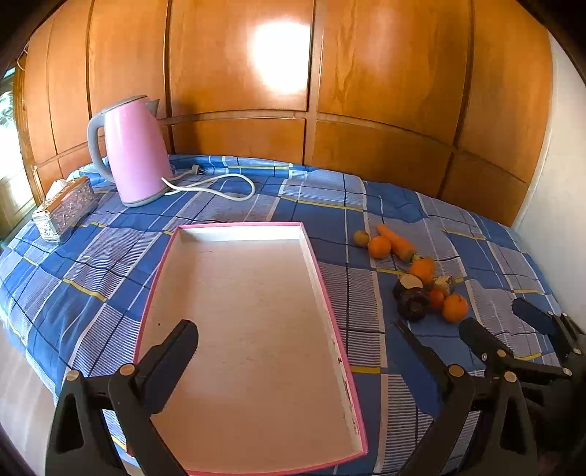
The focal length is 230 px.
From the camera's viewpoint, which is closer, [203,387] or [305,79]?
[203,387]

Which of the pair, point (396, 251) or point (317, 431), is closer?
point (317, 431)

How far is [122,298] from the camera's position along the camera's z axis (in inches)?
9.12

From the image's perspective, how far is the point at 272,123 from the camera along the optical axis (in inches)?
18.57

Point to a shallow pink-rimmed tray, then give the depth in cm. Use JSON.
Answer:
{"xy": [234, 229], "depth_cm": 31.5}

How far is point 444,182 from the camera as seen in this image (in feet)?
1.613

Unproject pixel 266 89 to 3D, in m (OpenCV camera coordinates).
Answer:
(-0.056, -0.381, 0.415)

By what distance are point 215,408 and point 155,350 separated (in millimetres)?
126

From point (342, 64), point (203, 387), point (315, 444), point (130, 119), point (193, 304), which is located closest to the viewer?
point (315, 444)

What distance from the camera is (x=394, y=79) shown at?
35.2 centimetres

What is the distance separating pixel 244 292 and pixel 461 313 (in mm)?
275

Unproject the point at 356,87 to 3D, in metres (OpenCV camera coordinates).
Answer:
(0.147, -0.375, 0.384)

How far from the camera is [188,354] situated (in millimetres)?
88

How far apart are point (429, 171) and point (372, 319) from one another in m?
0.468

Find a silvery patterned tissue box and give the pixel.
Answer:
(68, 209)

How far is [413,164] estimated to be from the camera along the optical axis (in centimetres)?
48.2

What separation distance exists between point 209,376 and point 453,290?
32.0cm

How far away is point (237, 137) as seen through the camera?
1.639 feet

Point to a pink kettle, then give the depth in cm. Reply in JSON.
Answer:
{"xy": [136, 154], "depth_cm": 34.5}

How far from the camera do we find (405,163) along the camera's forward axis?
0.484 m
